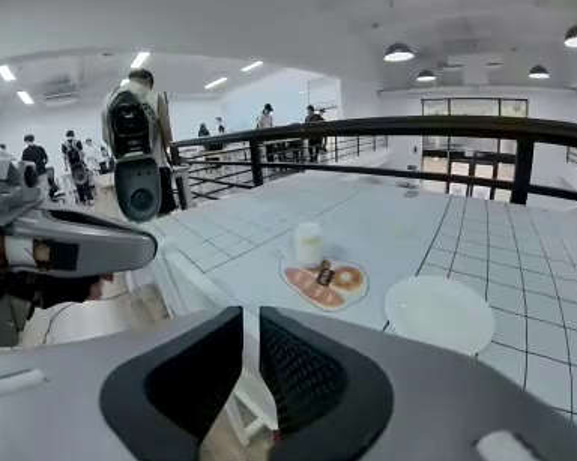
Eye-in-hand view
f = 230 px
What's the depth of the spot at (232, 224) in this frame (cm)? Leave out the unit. 60.3
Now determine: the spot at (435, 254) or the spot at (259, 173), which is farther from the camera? spot at (259, 173)
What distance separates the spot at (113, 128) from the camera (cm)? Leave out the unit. 96.6
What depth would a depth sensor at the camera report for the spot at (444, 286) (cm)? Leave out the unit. 32.7
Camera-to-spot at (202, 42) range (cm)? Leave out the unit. 190.8
